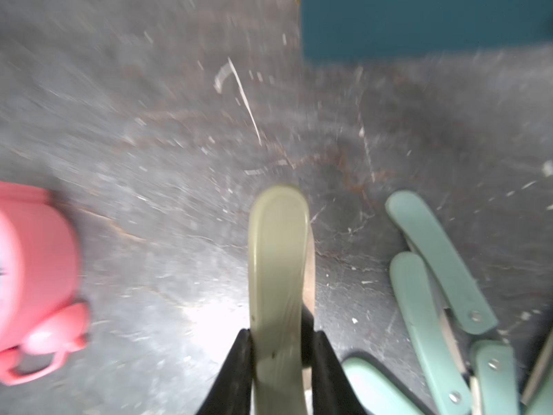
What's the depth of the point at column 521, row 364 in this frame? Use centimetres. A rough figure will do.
Around 15 centimetres
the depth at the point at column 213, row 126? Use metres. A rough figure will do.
Around 0.19 metres
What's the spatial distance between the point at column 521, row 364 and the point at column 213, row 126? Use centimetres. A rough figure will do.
Around 27 centimetres
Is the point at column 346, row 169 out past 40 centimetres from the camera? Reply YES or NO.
NO
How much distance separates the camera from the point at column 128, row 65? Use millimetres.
Around 202 millimetres
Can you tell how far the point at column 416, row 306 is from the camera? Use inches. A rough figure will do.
Around 6 inches
